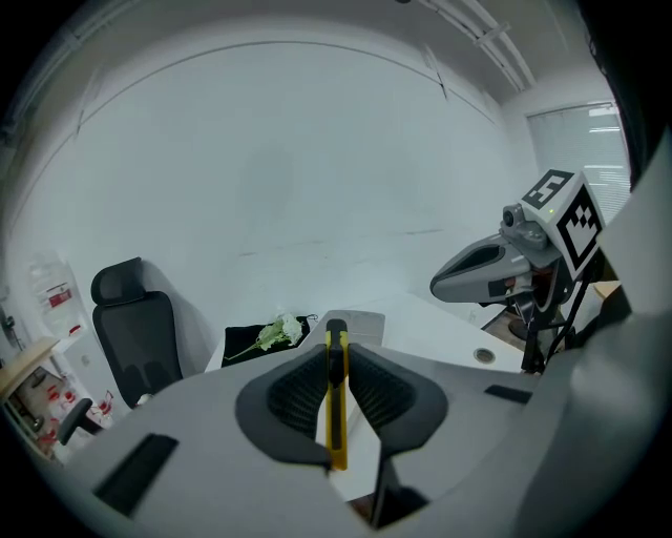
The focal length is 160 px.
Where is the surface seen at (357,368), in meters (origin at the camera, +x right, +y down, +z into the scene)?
(0.014, 0.067, 0.095)

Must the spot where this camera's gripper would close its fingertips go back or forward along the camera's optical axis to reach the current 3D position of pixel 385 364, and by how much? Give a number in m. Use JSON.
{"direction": "back", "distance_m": 0.032}

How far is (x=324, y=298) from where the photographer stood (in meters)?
0.689

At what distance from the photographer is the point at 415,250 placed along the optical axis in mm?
777

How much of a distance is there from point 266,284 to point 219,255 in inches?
8.35

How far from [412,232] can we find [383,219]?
183 mm

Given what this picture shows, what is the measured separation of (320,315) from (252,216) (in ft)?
1.639

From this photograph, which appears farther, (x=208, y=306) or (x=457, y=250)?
(x=457, y=250)

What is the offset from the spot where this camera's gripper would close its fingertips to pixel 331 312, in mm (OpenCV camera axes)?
(-29, 104, 442)

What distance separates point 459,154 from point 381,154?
63.4 cm

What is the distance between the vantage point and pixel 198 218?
0.471 meters

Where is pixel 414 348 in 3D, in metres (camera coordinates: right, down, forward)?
(0.240, 0.249, 0.434)

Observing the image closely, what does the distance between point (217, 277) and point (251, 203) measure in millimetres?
317

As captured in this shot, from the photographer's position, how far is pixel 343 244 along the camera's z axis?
66.4 centimetres

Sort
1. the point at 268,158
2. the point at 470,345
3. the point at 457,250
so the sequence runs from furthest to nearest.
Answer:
the point at 457,250 > the point at 268,158 > the point at 470,345

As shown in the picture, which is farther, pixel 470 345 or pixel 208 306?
pixel 208 306

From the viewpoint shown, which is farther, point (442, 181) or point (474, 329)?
point (442, 181)

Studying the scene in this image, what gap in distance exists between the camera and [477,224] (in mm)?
888

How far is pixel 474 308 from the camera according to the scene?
3.643 ft

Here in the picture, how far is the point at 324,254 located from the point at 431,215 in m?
0.615

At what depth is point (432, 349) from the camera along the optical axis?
413 millimetres

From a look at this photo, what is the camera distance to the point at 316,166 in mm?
564

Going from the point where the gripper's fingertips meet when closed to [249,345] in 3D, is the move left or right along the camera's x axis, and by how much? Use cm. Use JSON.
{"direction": "left", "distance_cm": 32.2}

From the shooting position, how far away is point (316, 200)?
1.949 ft

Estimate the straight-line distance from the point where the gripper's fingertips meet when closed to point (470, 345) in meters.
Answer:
0.530

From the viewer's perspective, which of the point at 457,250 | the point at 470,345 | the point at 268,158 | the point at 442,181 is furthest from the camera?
the point at 457,250

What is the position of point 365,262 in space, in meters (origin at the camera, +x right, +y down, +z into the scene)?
(0.131, -0.029, 0.711)
